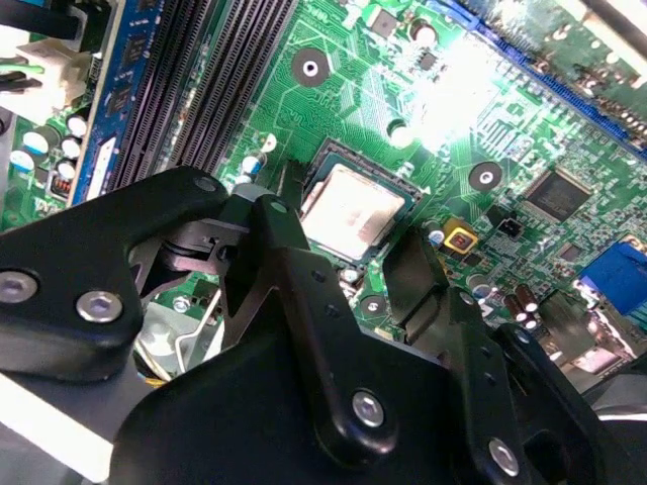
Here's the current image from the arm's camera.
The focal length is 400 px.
Can you tell how far the spot at (290,287) is from the camera in centimetres?
8.3
In the actual world, the green motherboard located at (526,132) is how far from the cpu located at (349,212) in centimetres?
6.8
Estimate the real-world distance between the spot at (594,88) and the spot at (452,42). Use centimetres.
5.2
From where this photo was taken, how far away is the spot at (594,88) in centimetres?
8.4
Verify: the spot at (22,330) has smaller depth from the camera than the cpu located at (349,212).
yes
